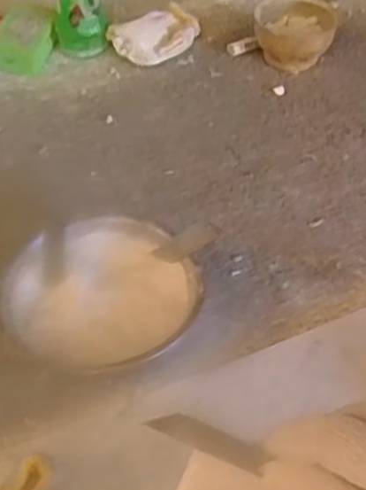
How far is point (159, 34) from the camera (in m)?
0.81
